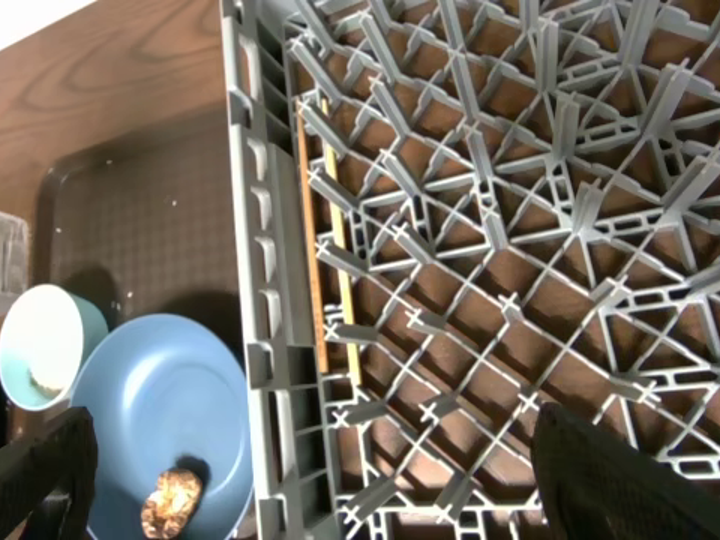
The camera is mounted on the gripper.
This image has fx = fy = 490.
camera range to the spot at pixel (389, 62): 15 inches
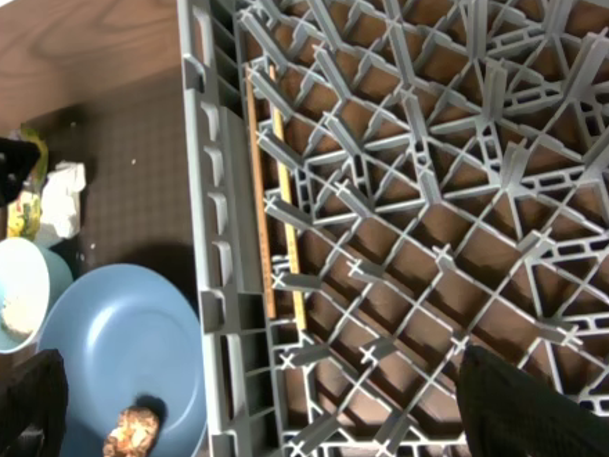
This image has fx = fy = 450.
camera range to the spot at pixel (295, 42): 16 inches
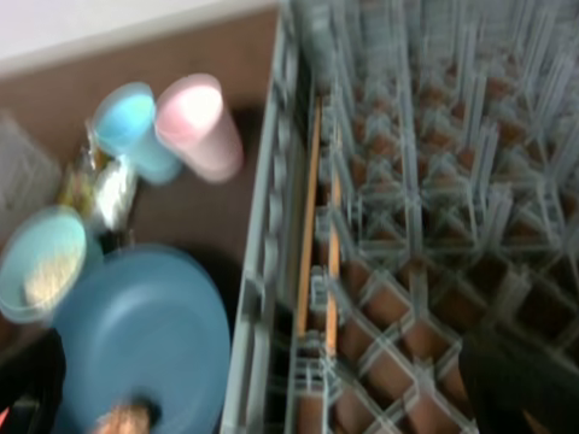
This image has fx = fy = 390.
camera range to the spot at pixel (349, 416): 12 inches
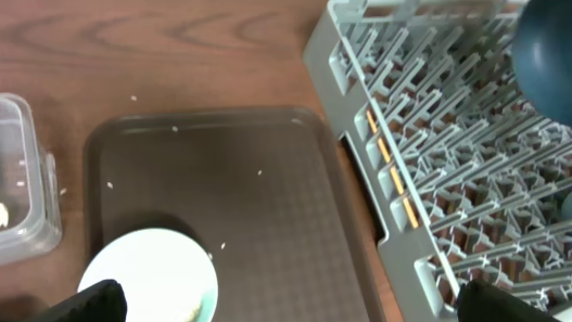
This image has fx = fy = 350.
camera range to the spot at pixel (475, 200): 20 inches
